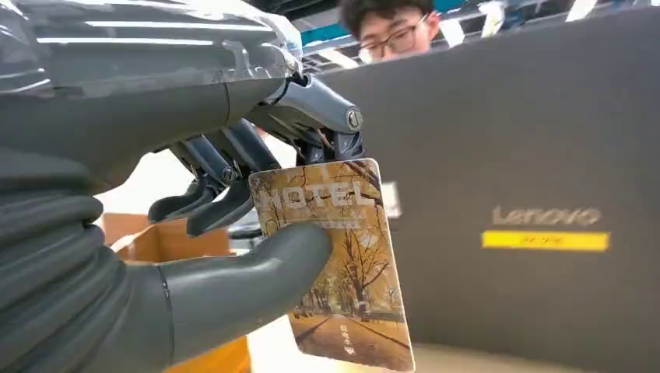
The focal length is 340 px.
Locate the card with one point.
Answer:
[335,260]

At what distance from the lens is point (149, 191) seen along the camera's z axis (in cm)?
66.0
